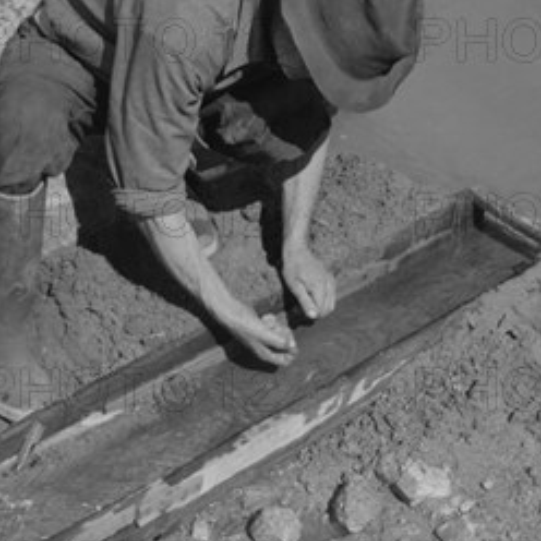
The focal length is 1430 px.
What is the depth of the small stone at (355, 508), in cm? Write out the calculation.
Edges: (355, 475), (355, 534)
True size ≈ 16.7 cm
Size in pixels = 534 - 475 = 59 px
Distance = focal length * true size / size in pixels = 1430 * 16.7 / 59 = 404.8 cm
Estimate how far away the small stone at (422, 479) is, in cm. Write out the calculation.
Edges: (393, 482), (452, 482)
True size ≈ 17.1 cm
Size in pixels = 452 - 393 = 59 px
Distance = focal length * true size / size in pixels = 1430 * 17.1 / 59 = 414.5 cm
